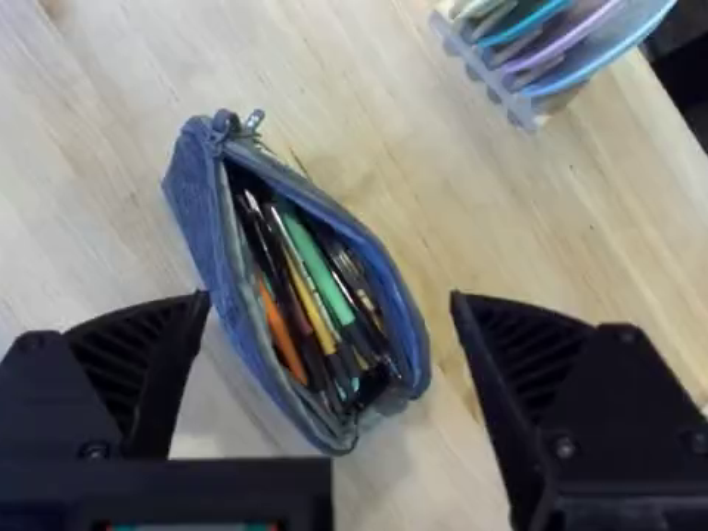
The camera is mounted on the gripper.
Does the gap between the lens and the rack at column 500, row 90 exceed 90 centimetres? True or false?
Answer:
False
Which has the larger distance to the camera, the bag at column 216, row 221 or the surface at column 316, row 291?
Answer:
The surface at column 316, row 291
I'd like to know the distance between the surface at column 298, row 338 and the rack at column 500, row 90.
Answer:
Roughly 25.9 centimetres
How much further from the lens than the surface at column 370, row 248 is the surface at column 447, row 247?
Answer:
Roughly 10.3 centimetres
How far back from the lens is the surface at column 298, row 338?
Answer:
Roughly 36.0 centimetres
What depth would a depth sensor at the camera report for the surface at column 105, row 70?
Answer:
Roughly 37.3 centimetres
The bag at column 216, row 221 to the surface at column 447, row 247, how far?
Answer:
Roughly 19.4 centimetres
